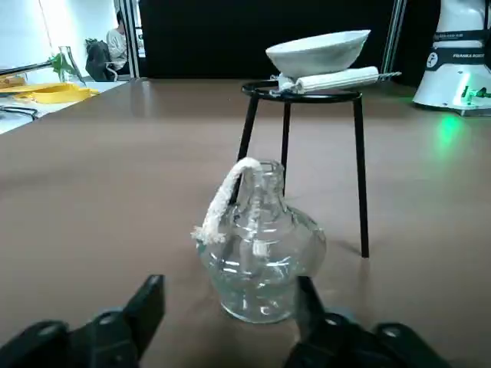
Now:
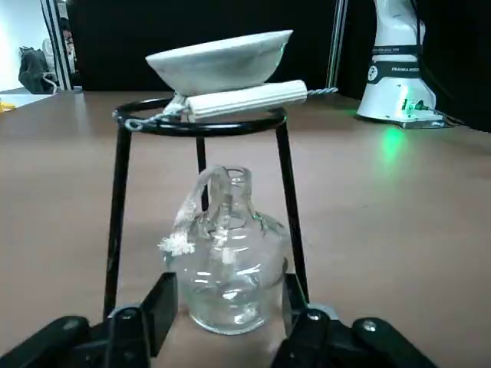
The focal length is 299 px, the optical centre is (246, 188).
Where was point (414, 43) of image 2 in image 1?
[481, 28]
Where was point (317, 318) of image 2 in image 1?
on the gripper
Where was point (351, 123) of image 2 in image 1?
[406, 111]
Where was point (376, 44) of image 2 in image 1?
[438, 30]
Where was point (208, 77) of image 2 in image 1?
[313, 64]
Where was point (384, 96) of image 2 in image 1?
[443, 84]
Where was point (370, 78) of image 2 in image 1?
[429, 65]
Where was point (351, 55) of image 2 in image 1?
[410, 42]
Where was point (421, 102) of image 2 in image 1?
[483, 89]
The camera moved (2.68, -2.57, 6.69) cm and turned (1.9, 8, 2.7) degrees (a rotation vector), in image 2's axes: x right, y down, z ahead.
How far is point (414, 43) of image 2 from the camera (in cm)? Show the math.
Match in image 1: (481, 28)
Lens distortion: small
Corrected for the turn = (481, 28) rotated by (-1.9, -8, -2.7) degrees = (410, 45)
Disparity in x = 410 - 414 = -4 px, too small to triangulate
Depth ≈ 70.9 cm
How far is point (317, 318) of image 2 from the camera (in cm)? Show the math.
Match in image 1: it moves with the camera, so can't triangulate
Depth ≈ 10.1 cm
